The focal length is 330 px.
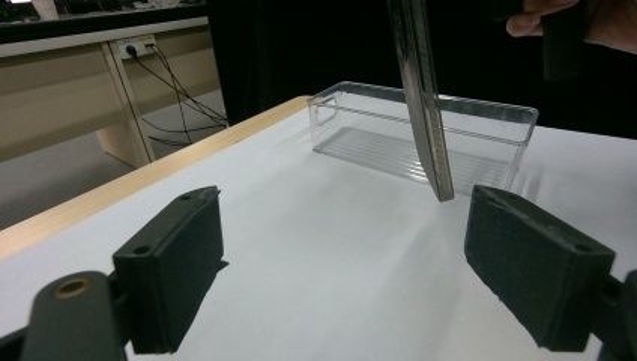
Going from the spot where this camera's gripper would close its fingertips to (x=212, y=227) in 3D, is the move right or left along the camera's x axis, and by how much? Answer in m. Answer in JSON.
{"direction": "left", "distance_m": 0.040}

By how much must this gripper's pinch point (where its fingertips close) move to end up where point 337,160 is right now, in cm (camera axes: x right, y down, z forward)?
(1.6, -3.4, 32.6)

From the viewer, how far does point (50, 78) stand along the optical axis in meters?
1.301

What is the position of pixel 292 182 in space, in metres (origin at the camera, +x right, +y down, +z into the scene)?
(-0.030, 0.003, 0.395)

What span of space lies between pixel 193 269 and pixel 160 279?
1.4 cm

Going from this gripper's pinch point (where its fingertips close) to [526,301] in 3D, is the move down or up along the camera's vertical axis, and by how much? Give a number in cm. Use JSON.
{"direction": "down", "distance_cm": 2.2}

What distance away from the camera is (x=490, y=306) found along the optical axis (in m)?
0.242

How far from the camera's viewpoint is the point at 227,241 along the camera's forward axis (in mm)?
312

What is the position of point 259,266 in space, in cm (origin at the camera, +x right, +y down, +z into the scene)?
(-5.1, 7.6, 28.4)

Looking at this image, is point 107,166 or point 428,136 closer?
point 428,136

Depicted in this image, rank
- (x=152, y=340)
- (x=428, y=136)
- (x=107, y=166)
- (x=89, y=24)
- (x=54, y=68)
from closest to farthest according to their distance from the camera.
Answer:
(x=152, y=340), (x=428, y=136), (x=89, y=24), (x=54, y=68), (x=107, y=166)

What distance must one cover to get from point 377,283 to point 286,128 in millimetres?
332

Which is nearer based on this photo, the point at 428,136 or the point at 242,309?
the point at 428,136

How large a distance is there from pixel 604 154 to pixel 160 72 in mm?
1699

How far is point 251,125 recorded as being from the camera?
582 millimetres

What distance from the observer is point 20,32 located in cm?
110.6

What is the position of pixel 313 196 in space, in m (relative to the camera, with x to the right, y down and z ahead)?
(-0.004, 0.018, 0.371)

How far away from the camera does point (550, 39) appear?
22.8cm

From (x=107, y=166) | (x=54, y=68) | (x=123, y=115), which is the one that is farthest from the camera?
(x=107, y=166)

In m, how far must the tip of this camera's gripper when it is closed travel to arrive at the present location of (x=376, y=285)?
0.173

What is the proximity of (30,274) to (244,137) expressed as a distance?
0.330 meters

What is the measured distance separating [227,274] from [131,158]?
5.868 feet

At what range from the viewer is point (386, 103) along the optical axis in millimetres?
440

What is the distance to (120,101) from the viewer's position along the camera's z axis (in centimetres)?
151.2

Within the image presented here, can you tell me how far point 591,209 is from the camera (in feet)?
1.059

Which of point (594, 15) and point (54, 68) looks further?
point (54, 68)

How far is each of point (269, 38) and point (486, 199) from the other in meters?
1.514
